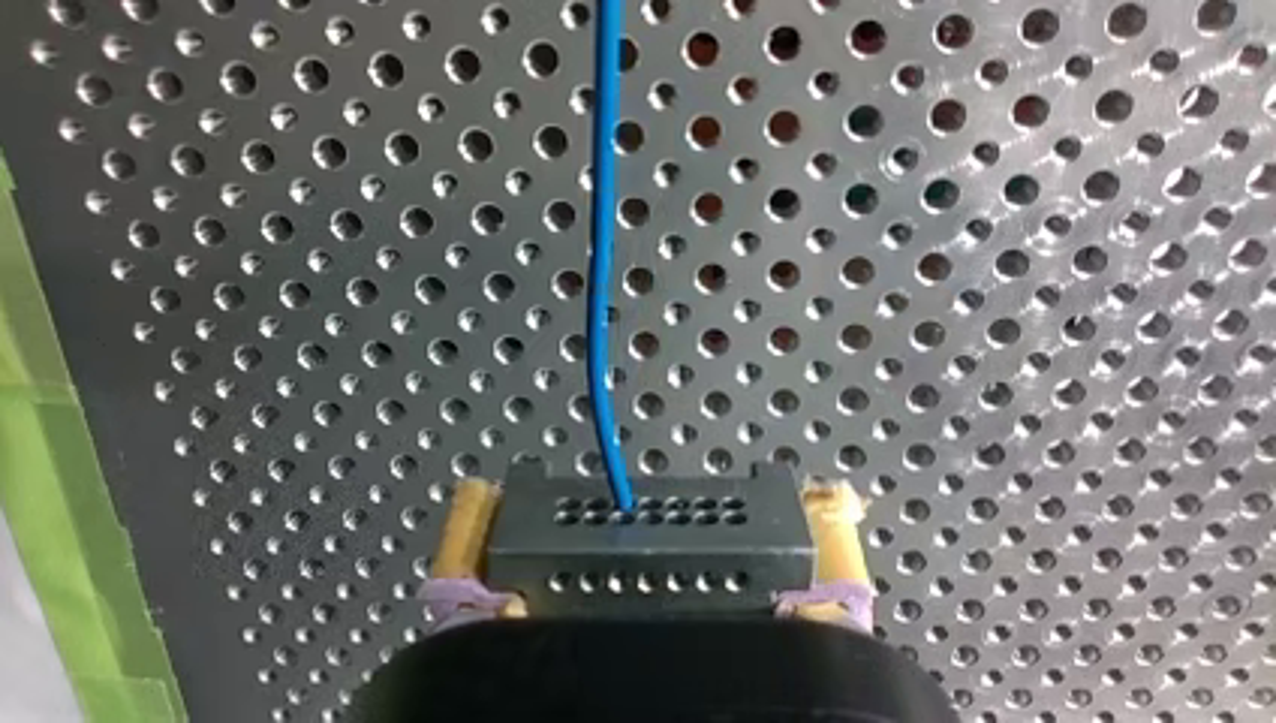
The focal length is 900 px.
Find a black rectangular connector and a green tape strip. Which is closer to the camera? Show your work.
Black rectangular connector: at (648, 555), depth ≈ 11.3 cm
Green tape strip: at (61, 498), depth ≈ 30.5 cm
Depths: 11.3 < 30.5
Answer: black rectangular connector
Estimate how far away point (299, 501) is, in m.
0.297
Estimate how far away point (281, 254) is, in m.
0.257
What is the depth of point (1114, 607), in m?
0.294
